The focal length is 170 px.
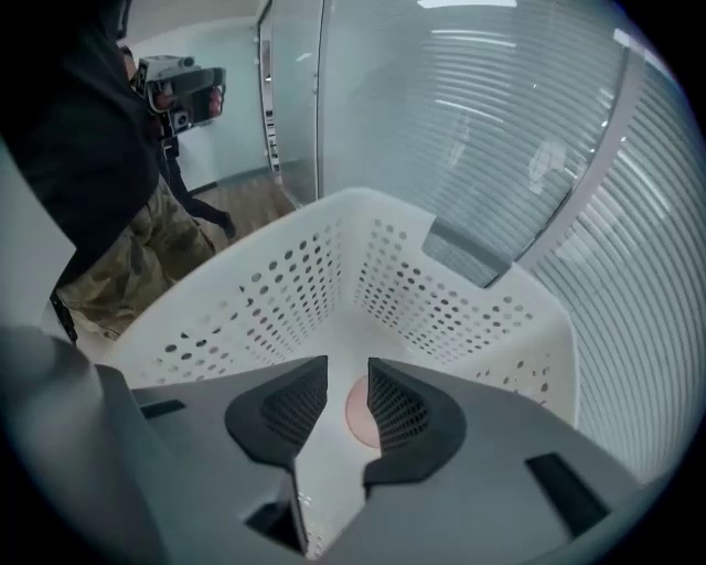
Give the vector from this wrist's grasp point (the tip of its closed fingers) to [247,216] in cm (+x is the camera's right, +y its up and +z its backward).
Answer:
(-122.9, 80.0, -163.2)

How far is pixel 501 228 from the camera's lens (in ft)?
1.062

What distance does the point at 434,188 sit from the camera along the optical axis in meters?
0.443

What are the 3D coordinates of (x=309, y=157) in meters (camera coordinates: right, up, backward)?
(-0.298, 0.873, -1.018)

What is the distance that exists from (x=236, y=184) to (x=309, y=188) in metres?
2.180

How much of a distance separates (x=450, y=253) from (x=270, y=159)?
333.9cm

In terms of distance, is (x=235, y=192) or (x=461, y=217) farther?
(x=235, y=192)

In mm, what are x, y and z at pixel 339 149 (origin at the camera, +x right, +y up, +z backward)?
(-62, 673, -735)

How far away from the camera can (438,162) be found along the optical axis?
0.389m

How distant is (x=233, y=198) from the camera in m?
2.052

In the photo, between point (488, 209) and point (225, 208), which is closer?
point (488, 209)

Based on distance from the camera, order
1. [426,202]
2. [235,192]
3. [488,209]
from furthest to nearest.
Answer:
1. [235,192]
2. [426,202]
3. [488,209]

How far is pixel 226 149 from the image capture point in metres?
1.940

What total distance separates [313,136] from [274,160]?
2342 millimetres

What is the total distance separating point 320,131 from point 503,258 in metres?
1.103

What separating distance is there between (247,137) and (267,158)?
0.537 metres

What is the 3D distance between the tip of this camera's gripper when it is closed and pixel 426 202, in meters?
0.552

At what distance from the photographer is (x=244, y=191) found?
84.31 inches

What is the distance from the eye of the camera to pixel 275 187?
2140mm

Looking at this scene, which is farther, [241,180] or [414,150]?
[241,180]

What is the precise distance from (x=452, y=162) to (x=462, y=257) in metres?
0.278

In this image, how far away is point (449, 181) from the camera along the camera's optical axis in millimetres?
391

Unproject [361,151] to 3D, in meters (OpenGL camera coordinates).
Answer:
(0.044, 0.557, -0.623)

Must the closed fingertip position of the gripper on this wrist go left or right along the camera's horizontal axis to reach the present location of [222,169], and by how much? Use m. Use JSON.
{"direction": "left", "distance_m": 2.240}

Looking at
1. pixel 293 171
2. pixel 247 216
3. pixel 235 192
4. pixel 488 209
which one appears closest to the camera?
pixel 488 209

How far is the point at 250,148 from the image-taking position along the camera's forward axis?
85.94 inches
